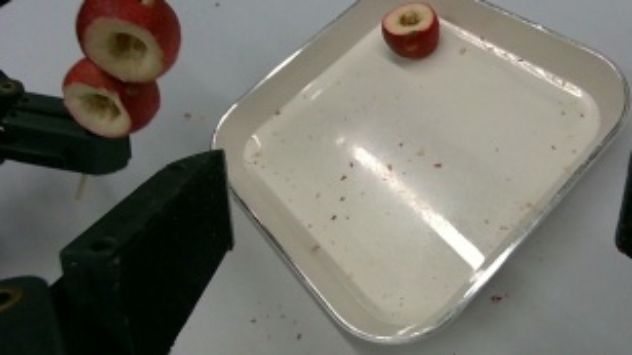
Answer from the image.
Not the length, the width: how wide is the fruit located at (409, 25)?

approx. 2.8 centimeters

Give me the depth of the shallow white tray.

approx. 20.2 centimeters

